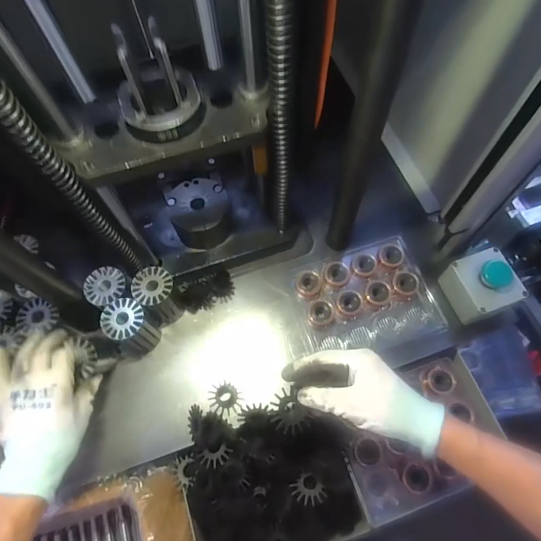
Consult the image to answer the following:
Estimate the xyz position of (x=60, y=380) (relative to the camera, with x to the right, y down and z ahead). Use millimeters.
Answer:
(-218, 115, 404)

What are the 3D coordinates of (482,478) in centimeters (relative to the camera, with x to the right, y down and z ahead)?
(19.1, 18.6, 34.4)

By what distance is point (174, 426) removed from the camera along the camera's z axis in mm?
501

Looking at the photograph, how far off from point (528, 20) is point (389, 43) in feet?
0.630

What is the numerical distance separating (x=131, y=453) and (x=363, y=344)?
33.3cm

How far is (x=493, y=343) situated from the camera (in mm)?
803

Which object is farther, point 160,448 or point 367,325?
point 367,325

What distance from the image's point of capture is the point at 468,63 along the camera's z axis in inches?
18.51

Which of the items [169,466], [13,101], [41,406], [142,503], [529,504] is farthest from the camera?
[169,466]

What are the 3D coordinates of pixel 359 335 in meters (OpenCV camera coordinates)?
(0.126, 0.092, 0.541)

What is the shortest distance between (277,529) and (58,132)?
1.646ft

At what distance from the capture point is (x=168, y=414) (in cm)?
50.8

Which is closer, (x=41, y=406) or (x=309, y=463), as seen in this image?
(x=41, y=406)

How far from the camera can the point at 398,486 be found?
0.496 meters

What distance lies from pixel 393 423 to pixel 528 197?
49.5cm

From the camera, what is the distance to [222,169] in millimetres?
621

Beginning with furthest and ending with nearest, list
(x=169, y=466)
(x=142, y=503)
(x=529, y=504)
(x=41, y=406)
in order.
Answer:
(x=169, y=466), (x=142, y=503), (x=41, y=406), (x=529, y=504)

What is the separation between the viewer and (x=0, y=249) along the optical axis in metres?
0.370

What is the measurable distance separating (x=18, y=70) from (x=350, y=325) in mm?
467

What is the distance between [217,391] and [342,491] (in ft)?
0.668

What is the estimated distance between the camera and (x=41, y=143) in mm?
330

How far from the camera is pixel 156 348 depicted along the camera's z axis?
549 millimetres

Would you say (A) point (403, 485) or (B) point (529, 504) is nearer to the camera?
(B) point (529, 504)
